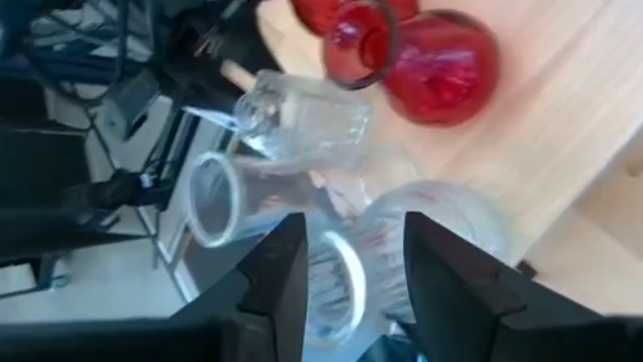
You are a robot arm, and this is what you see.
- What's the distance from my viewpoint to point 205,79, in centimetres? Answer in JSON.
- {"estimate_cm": 28.2}
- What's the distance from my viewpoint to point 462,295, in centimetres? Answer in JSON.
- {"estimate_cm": 6.9}
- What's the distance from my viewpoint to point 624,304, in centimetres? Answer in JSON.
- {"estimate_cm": 33.2}
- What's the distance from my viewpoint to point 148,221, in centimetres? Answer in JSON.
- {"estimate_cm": 227.9}
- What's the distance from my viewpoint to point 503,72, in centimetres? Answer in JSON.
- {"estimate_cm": 24.5}
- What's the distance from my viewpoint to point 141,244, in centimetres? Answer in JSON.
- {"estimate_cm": 238.2}
